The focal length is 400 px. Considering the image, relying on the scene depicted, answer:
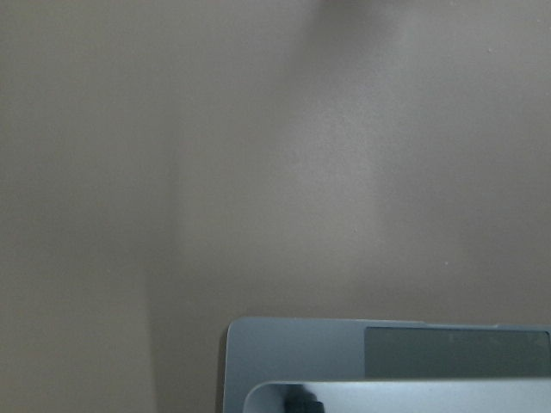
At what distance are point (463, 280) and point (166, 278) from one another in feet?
0.656

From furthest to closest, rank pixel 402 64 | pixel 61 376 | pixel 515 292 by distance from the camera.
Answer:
1. pixel 402 64
2. pixel 515 292
3. pixel 61 376

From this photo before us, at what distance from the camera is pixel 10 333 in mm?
219

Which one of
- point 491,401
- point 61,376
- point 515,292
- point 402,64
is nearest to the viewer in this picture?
point 61,376

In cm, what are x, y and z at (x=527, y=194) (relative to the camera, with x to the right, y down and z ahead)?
(19.2, -1.1, 30.5)

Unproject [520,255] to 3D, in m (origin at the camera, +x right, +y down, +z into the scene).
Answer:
(0.179, 0.034, 0.292)

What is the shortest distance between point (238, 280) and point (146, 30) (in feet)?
0.595

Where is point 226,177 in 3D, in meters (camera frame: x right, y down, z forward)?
(-0.032, -0.020, 0.262)

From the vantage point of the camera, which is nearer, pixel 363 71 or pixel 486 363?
pixel 486 363

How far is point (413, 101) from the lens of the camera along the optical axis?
0.304 m

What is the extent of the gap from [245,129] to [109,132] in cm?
8.7

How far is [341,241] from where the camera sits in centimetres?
26.8

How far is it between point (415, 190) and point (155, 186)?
0.588ft

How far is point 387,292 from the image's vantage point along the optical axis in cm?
26.6

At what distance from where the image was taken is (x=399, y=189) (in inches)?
11.20

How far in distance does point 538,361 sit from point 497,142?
161mm

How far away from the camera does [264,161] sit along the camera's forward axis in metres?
0.270

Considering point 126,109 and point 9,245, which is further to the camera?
point 126,109

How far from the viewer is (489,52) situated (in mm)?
329

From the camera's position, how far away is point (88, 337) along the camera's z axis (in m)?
0.226

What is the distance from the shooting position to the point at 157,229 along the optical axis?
246 mm

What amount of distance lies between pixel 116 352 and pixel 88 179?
0.104 meters
